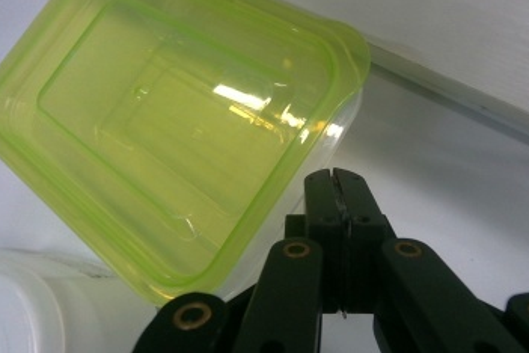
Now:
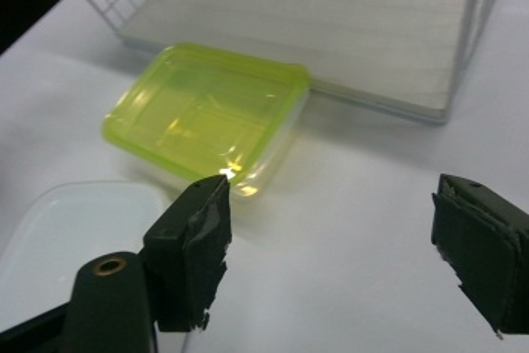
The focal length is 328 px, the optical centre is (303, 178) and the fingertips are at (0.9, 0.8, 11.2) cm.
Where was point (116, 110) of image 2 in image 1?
[5, 81]
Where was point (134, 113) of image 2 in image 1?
[39, 82]
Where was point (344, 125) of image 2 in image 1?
[412, 140]
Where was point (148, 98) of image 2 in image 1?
[65, 47]
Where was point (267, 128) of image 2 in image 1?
[275, 169]
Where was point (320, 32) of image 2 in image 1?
out of view
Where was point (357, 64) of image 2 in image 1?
[457, 16]
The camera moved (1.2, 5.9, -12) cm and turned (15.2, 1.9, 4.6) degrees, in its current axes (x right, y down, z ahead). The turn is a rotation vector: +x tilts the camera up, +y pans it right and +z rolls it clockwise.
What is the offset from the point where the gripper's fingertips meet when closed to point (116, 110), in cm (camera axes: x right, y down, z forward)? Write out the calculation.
In image 1: (5, 81)
Lens distortion: small
Corrected for the turn = (5, 81) rotated by (-15.2, -1.9, -4.6) degrees = (-9, 193)
Disparity in x = -9 - 116 = -125 px
Pixels from centre = -9 - 303 = -312 px
Depth = (focal length · move right - pixels from centre · move ahead) / disparity = (328 · 1.2 - (-312) · (-12)) / (-125) = (393.6 - 3744) / (-125) = -3350.4 / (-125) = 26.8 cm
Right of the camera = (x - centre x) · depth / focal length = (116 - 303) · 26.8 / 328 = -15.3 cm
Down from the camera = (y - centre y) · depth / focal length = (110 - 178) · 26.8 / 328 = -5.6 cm
Offset = (right, down, depth) - fingertips = (-15.3, -5.6, 26.8) - (0.9, 0.8, 11.2) = (-16.2, -6.4, 15.6) cm
Between the fingers? no
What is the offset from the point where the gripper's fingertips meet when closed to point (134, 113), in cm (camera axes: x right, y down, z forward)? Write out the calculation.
In image 1: (39, 82)
Lens distortion: small
Corrected for the turn = (39, 82) rotated by (-15.2, -1.9, -4.6) degrees = (26, 192)
Disparity in x = 26 - 134 = -108 px
Pixels from centre = 26 - 303 = -277 px
Depth = (focal length · move right - pixels from centre · move ahead) / disparity = (328 · 1.2 - (-277) · (-12)) / (-108) = (393.6 - 3324) / (-108) = -2930.4 / (-108) = 27.1 cm
Right of the camera = (x - centre x) · depth / focal length = (134 - 303) · 27.1 / 328 = -14.0 cm
Down from the camera = (y - centre y) · depth / focal length = (113 - 178) · 27.1 / 328 = -5.4 cm
Offset = (right, down, depth) - fingertips = (-14.0, -5.4, 27.1) - (0.9, 0.8, 11.2) = (-14.9, -6.2, 15.9) cm
Between the fingers? no
